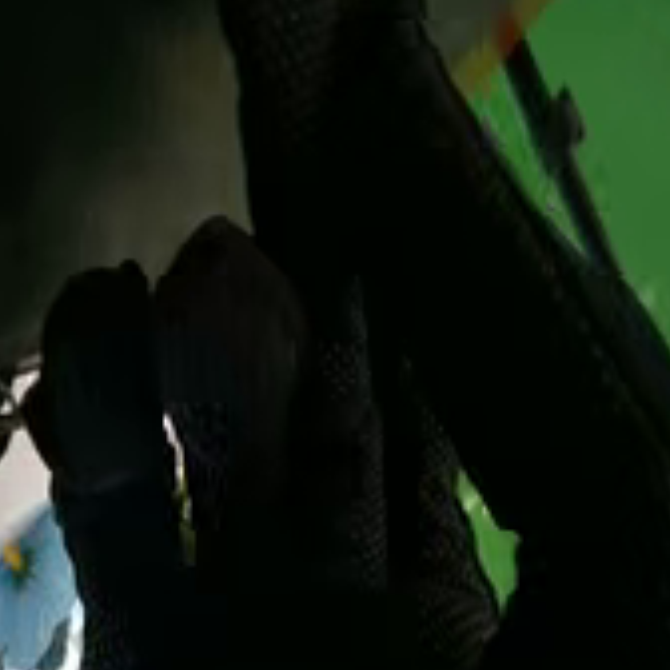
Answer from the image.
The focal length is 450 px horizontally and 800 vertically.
Please determine how far apart the blue flower seen at [25, 592] and the surface at [572, 125] are. Answer in cm. Just the number. 44.2
